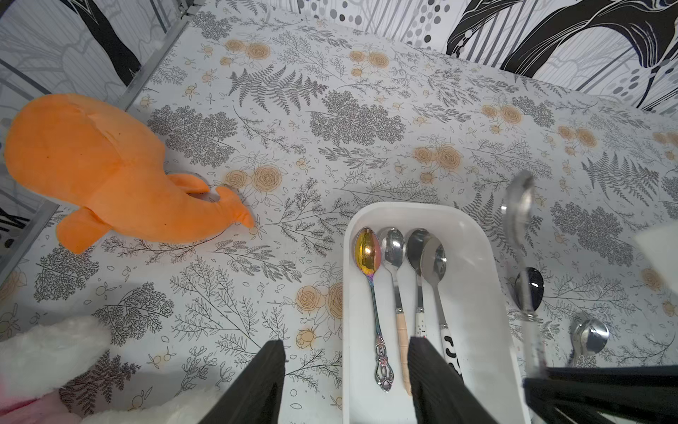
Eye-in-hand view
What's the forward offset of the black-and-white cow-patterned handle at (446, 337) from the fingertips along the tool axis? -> 125 mm more.
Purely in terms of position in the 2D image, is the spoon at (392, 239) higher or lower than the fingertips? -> In the 2D image, the spoon at (392, 239) appears higher than the fingertips.
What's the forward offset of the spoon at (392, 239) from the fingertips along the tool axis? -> 187 mm more.
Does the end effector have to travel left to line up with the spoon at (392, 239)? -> No.
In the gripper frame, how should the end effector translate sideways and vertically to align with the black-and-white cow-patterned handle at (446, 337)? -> You'd move 120 mm right and 159 mm down.
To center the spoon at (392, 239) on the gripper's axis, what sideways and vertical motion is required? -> Shift 61 mm right and 72 mm down.
